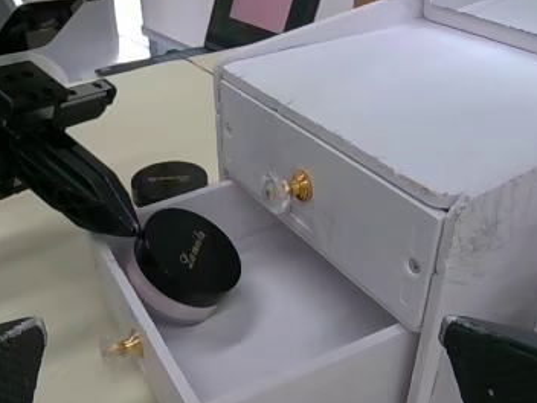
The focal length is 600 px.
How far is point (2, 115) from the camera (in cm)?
27.8
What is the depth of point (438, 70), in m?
0.27
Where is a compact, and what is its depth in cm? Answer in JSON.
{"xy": [183, 269], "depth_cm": 28.1}
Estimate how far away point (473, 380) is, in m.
0.09
